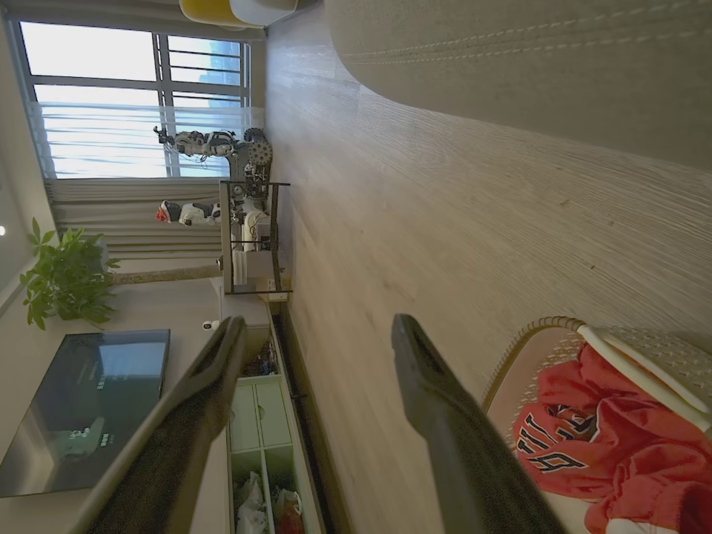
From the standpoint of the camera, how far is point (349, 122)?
130.8cm

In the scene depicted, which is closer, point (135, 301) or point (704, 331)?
point (704, 331)

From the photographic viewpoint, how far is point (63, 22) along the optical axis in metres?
2.71

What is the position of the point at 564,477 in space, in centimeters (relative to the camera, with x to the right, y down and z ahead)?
(21.1, 21.4, 39.6)

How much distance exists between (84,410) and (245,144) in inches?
92.52

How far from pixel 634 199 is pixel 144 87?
396.7cm

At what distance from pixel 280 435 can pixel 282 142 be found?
6.356 ft

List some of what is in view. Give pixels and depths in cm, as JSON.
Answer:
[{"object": "potted plant", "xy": [64, 279], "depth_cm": 292.7}, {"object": "basket", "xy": [679, 356], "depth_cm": 35.7}, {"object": "television", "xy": [87, 408], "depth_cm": 213.2}, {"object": "shelf rack", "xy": [249, 237], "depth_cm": 298.9}]

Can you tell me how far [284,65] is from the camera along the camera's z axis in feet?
7.88

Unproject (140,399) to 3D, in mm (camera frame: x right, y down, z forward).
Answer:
(-1370, 848, 2211)

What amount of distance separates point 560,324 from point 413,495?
849 millimetres

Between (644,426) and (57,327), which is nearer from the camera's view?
(644,426)

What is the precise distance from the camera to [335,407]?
169.5 cm

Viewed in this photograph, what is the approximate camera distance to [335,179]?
4.924ft

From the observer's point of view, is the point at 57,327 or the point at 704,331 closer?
the point at 704,331

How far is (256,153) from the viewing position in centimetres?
311.4

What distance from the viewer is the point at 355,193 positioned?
50.82 inches

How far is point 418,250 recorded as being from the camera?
35.88 inches
